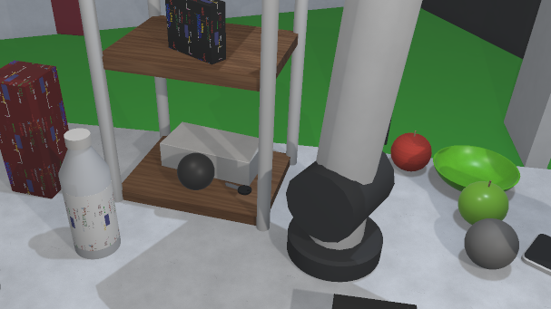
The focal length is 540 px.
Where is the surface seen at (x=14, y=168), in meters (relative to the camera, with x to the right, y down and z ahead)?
(-0.386, 0.021, 0.799)

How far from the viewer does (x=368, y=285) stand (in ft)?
2.251

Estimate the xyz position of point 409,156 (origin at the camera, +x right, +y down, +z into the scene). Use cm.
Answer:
(21.6, 0.3, 88.0)

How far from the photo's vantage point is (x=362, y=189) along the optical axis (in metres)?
0.637

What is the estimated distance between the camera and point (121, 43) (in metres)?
0.739

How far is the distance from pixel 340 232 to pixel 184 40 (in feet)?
1.032

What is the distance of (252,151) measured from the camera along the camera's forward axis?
83.7cm

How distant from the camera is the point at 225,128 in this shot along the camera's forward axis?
2386 millimetres

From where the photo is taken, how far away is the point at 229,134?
87.9 centimetres

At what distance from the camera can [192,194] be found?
2.655ft

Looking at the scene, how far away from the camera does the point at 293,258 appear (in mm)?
707

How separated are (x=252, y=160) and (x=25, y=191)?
1.141 ft

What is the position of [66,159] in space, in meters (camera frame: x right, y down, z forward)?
(-0.249, 0.006, 0.645)

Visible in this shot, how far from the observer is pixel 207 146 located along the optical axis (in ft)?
2.774
